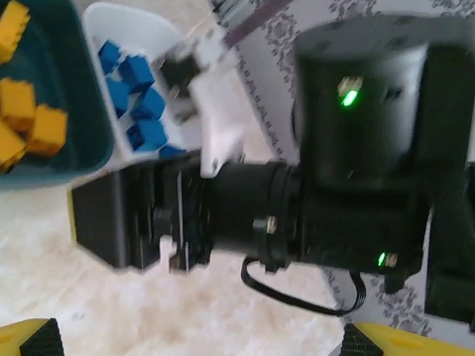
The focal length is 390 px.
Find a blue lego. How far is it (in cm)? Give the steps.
Location: (136, 70)
Edges: (130, 57), (142, 92)
Span in the image = √((142 - 130)² + (92 - 57)²) = 37 px
True span ≈ 4.7 cm
Depth = focal length · true span / span in the image = 390 · 4.7 / 37 = 49.5 cm
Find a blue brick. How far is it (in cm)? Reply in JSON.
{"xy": [109, 53], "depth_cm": 50.3}
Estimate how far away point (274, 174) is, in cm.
21.3
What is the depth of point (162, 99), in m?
0.53
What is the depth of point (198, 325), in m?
0.49
